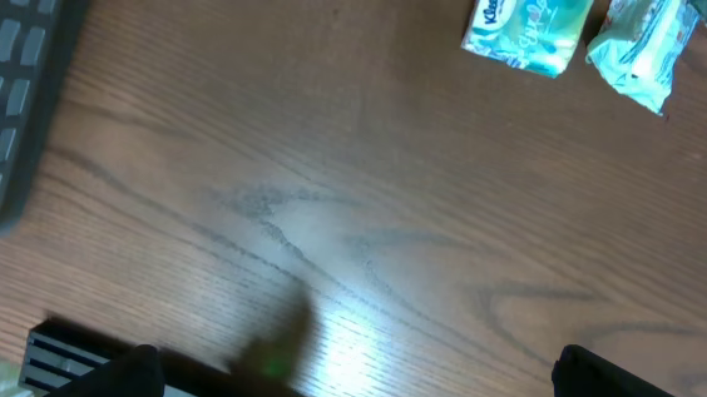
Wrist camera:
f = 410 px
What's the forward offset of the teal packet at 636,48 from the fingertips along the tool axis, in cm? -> 21.2 cm.
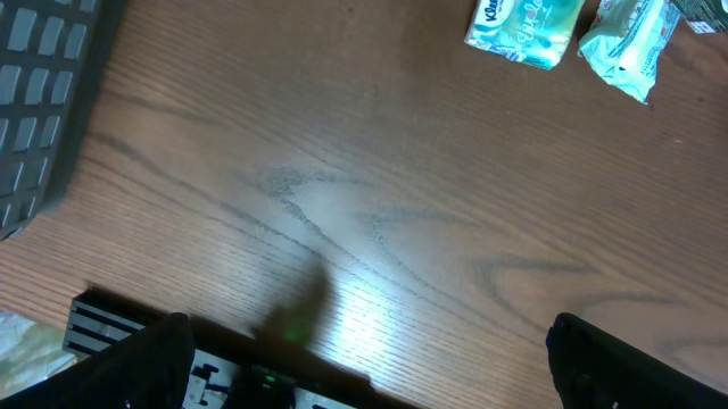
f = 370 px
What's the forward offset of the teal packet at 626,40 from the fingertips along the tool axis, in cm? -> 21.1 cm.
